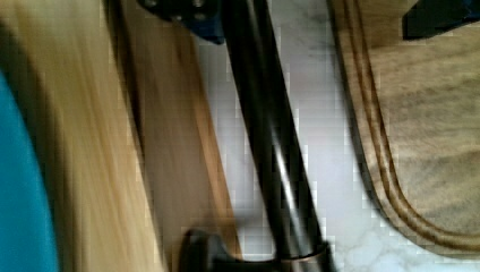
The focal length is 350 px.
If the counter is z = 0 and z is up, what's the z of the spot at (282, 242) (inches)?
3.5 inches.

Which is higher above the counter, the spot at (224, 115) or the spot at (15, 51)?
The spot at (15, 51).

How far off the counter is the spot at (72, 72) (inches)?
5.0 inches.

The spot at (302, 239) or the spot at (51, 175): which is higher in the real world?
The spot at (51, 175).

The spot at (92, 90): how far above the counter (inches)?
5.0 inches.

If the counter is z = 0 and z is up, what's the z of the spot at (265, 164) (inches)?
3.5 inches.

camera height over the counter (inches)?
9.3 inches.

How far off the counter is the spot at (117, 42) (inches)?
4.9 inches.

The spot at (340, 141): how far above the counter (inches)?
0.0 inches.

